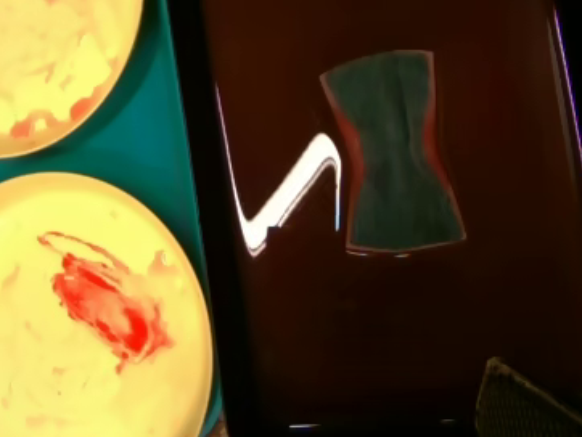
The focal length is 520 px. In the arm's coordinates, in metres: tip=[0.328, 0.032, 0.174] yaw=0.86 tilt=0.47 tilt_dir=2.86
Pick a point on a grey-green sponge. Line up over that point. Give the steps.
Grey-green sponge: pixel (401, 150)
Where the gripper would land: (300, 259)
Error right in the image ≈ 0.050 m
Error up in the image ≈ 0.056 m
Image right, in the arm's axes = (cos(yaw), sin(yaw)) = (cos(0.86), sin(0.86)) = (0.652, 0.758)
Image up, in the arm's axes = (-sin(yaw), cos(yaw)) = (-0.758, 0.652)
Move = error right · image right + error up · image up = 0.050 · (0.652, 0.758) + 0.056 · (-0.758, 0.652) = (-0.010, 0.074) m
New position = tip + move = (0.328, 0.032) + (-0.010, 0.074) = (0.318, 0.106) m
Length of the move = √((-0.010)² + 0.074²) = 0.075 m
Lined up to begin with (within 0.02 m)? 0.075 ≥ 0.02, so no
